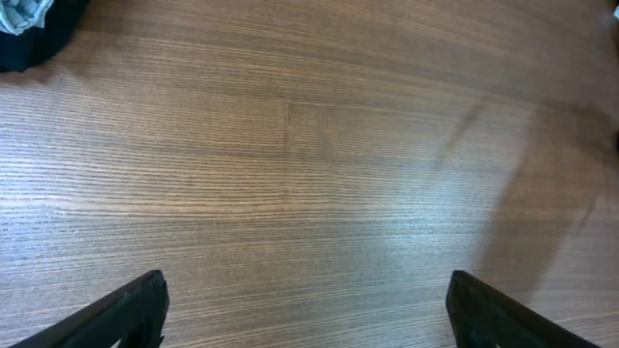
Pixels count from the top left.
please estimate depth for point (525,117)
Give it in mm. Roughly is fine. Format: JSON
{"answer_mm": 395}
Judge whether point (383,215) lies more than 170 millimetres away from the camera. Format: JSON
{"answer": true}
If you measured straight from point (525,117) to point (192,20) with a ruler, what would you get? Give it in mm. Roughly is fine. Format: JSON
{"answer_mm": 399}
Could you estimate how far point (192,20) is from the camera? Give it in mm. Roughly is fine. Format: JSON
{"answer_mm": 254}
